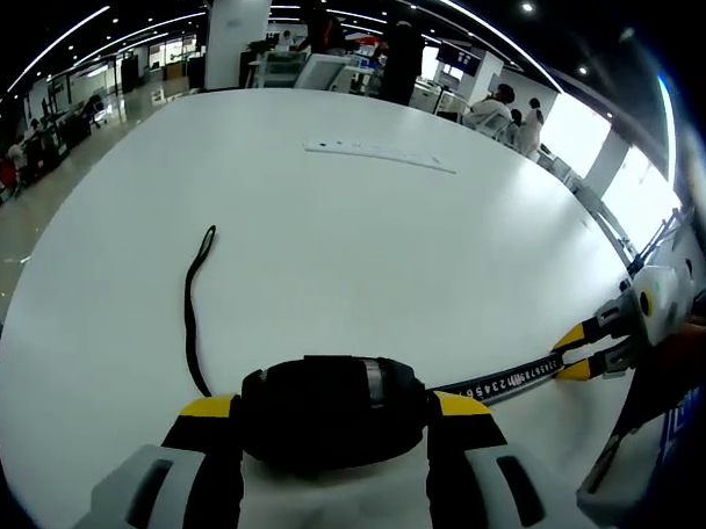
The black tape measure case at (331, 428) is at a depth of 7 centimeters.
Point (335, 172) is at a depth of 33 centimeters.
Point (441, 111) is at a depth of 263 centimeters.
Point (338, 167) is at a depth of 34 centimeters.
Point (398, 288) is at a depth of 22 centimeters.
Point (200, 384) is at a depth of 12 centimeters.
